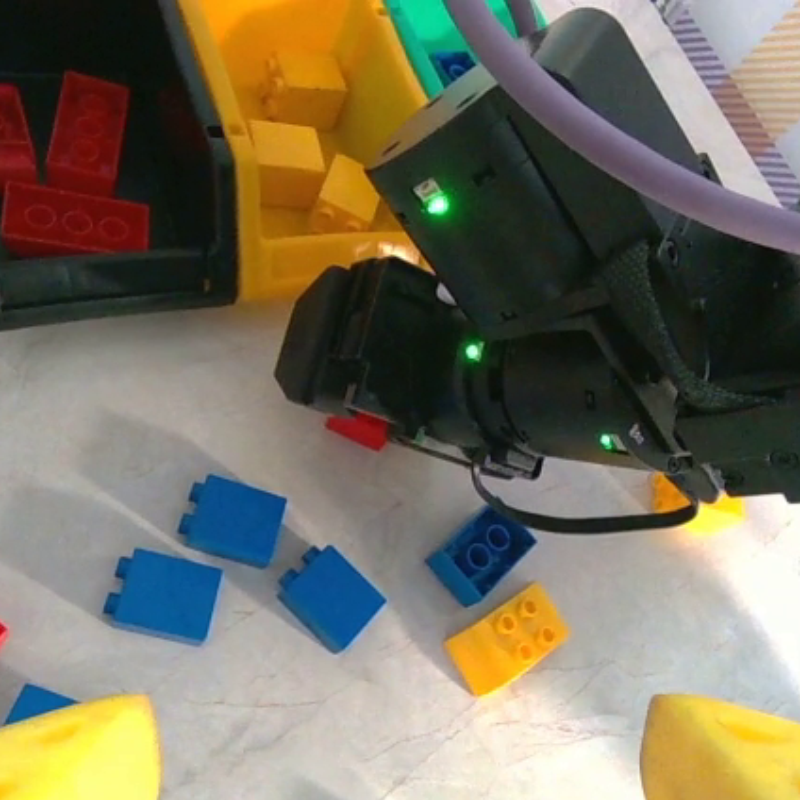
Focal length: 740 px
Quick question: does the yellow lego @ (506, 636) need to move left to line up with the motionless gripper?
yep
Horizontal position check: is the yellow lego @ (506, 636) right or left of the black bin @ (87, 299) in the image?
right
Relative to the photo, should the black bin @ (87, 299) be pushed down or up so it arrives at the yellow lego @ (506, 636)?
down
